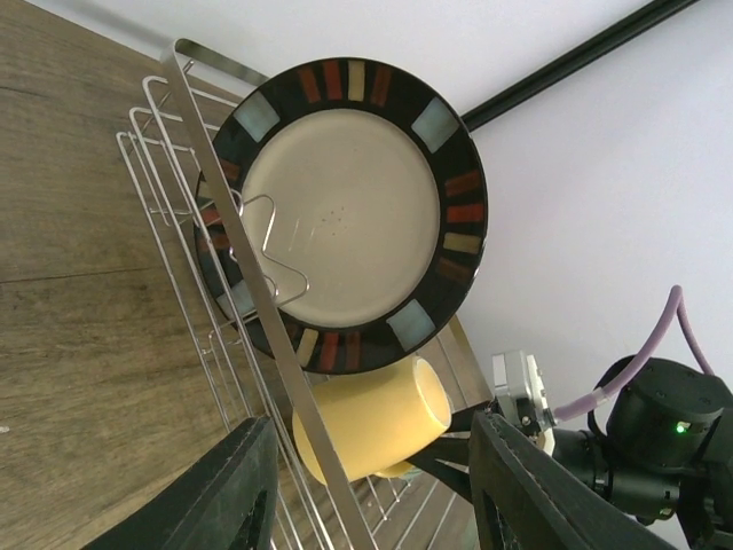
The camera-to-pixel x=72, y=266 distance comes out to 28.2 cm.
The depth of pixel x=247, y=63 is 49.5 cm.
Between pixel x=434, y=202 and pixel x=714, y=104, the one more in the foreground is pixel x=434, y=202.
